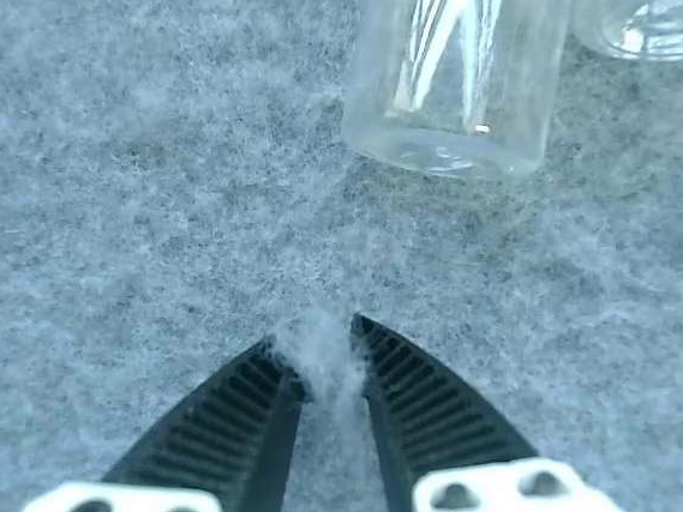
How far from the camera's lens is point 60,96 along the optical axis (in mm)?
141

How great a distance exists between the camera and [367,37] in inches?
5.14

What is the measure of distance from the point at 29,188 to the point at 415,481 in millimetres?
121

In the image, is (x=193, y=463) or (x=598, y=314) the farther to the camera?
(x=598, y=314)

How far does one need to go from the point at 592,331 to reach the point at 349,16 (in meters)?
0.10

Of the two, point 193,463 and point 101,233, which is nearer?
point 193,463

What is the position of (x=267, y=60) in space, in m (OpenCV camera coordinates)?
(-0.019, -0.049, 0.137)

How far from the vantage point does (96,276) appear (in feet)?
0.46

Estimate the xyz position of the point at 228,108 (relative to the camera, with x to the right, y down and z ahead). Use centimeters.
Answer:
(-2.9, -3.7, 13.7)

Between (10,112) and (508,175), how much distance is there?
128 millimetres

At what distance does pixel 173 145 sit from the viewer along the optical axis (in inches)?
5.44

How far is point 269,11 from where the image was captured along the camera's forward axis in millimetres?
137

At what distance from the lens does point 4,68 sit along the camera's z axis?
5.61 inches

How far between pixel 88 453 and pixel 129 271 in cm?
4.7

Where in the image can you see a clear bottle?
[456, 71]

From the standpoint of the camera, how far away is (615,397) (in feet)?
0.42

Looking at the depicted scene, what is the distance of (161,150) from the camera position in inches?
5.44
